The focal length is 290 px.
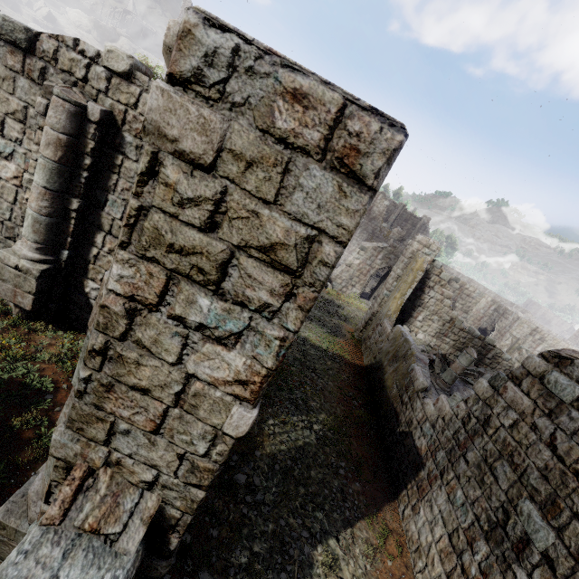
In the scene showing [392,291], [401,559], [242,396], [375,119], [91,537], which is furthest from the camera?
[392,291]

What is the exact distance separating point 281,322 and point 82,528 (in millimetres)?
2373

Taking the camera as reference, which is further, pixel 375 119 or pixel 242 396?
pixel 242 396

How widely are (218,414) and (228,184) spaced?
1633mm

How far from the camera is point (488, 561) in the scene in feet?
17.4

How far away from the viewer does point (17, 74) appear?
618 centimetres

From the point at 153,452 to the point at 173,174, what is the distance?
2141 millimetres

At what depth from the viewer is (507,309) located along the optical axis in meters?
28.7

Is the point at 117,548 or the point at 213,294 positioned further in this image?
the point at 117,548

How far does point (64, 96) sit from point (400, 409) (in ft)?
40.8

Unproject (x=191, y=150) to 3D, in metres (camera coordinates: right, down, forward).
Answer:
(-0.54, -0.77, 1.60)

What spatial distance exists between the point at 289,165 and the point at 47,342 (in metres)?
8.43

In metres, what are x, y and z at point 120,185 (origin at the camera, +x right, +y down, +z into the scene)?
(-3.93, -2.41, 6.74)

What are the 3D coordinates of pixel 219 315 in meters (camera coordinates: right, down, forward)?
(-0.47, 0.17, 1.92)

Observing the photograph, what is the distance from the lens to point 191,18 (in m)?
1.44

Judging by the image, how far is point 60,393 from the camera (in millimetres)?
6293

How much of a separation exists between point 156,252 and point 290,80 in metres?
1.24

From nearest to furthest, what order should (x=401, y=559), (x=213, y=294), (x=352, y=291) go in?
(x=213, y=294) → (x=401, y=559) → (x=352, y=291)

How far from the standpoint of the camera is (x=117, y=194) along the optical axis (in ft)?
22.4

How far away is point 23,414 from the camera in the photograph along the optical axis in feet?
18.1

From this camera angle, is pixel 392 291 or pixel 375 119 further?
pixel 392 291

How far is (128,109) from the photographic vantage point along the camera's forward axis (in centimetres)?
621

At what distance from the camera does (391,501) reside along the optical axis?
8.09m
